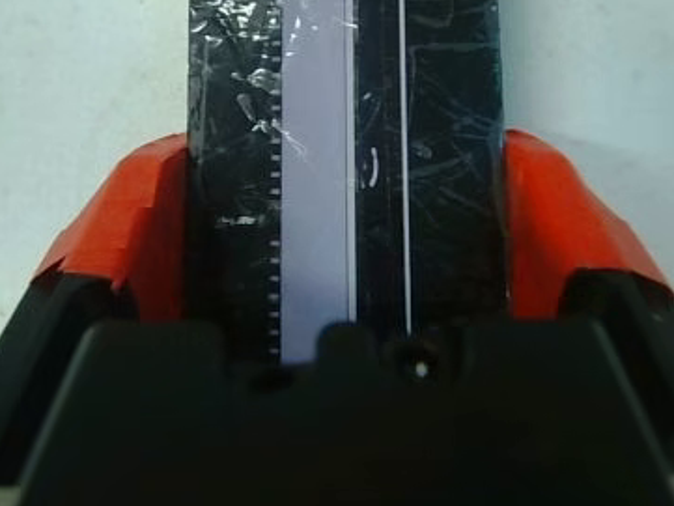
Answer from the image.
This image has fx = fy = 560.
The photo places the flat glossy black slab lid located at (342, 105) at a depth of 11 cm.
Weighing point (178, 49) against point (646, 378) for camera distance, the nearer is point (646, 378).
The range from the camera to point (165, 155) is 10 cm.
